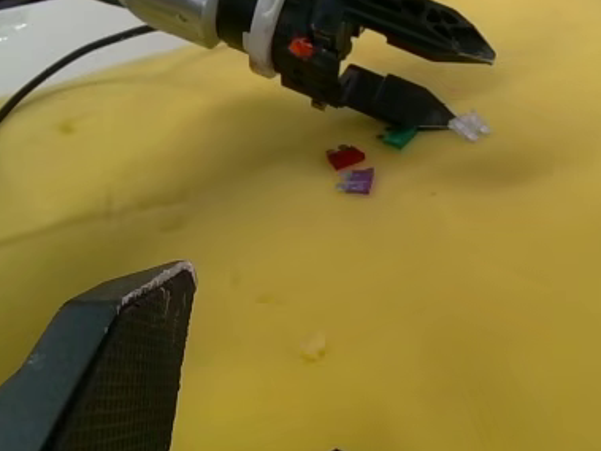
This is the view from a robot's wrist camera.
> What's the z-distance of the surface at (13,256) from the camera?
About 33.4 centimeters
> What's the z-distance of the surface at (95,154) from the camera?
About 39.5 centimeters
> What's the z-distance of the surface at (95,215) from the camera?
About 35.0 centimeters
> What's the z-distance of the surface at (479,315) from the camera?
About 26.1 centimeters
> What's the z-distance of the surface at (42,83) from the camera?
About 47.5 centimeters
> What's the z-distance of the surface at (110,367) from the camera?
About 7.2 centimeters
